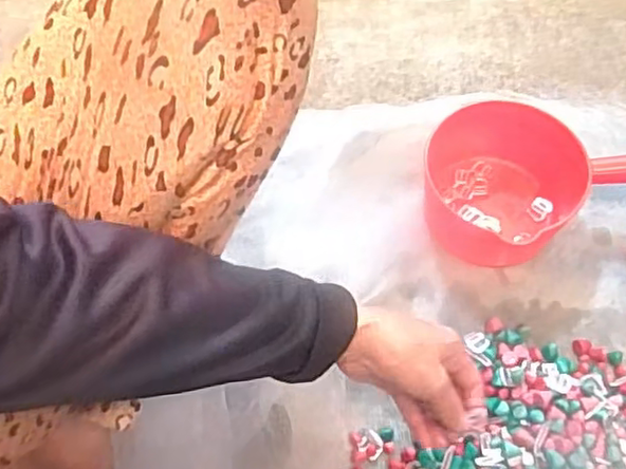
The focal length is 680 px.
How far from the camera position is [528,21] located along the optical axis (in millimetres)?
1008

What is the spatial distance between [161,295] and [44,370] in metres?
0.06

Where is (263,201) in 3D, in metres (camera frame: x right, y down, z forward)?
(-0.046, -0.032, 0.653)

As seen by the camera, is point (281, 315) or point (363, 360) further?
point (363, 360)

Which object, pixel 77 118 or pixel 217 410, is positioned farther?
pixel 217 410

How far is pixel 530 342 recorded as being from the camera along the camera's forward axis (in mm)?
607

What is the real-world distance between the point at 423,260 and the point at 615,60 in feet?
1.72

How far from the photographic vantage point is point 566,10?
1.02 metres

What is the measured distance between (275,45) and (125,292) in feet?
0.50

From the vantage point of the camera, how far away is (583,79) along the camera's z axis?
948mm

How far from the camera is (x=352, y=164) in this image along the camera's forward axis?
69.3cm

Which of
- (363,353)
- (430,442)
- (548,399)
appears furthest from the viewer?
(548,399)

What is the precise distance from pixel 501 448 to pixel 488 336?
105 mm

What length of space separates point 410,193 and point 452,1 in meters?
0.49

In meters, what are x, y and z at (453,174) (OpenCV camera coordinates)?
(0.144, -0.061, 0.697)

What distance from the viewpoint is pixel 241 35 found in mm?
356

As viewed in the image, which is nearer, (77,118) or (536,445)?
(77,118)

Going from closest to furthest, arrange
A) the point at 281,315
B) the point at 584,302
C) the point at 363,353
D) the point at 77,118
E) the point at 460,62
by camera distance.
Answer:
the point at 77,118
the point at 281,315
the point at 363,353
the point at 584,302
the point at 460,62

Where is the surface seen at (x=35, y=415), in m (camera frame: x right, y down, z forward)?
(-0.169, 0.111, 0.429)

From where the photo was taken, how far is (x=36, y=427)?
43.7 centimetres

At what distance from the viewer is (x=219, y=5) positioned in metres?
0.35

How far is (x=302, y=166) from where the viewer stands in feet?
2.24

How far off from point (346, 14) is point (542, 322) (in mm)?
590
